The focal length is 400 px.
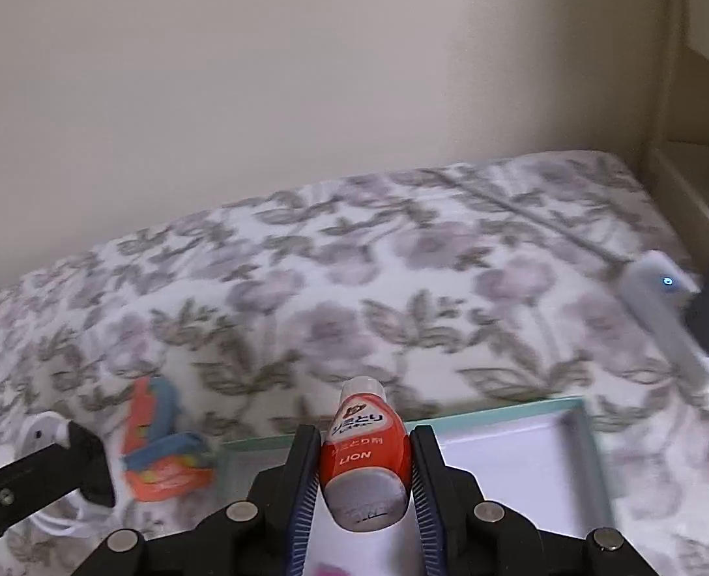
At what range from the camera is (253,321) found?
33.6cm

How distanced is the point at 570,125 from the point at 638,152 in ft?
0.400

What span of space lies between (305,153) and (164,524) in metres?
0.395

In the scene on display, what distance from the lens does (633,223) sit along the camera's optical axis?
0.326 metres

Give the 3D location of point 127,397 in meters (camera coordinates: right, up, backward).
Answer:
(-0.207, -0.094, -0.313)

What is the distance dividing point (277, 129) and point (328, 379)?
0.290m

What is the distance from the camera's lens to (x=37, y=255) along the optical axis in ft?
1.712

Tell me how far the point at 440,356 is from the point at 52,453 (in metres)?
0.244

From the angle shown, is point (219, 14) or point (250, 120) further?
point (250, 120)

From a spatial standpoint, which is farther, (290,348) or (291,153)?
(291,153)

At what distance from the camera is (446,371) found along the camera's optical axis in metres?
0.270

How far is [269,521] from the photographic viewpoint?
0.072 metres

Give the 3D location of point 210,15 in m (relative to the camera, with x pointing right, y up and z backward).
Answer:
(-0.148, 0.287, -0.326)

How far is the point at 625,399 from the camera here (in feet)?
0.734

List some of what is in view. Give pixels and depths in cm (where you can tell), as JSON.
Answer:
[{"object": "blue light", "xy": [668, 281], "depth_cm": 24.2}, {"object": "white cap", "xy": [362, 388]}]

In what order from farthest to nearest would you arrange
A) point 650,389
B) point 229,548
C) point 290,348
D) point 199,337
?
point 199,337
point 290,348
point 650,389
point 229,548

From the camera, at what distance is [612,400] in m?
0.226

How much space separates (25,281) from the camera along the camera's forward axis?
0.517 metres
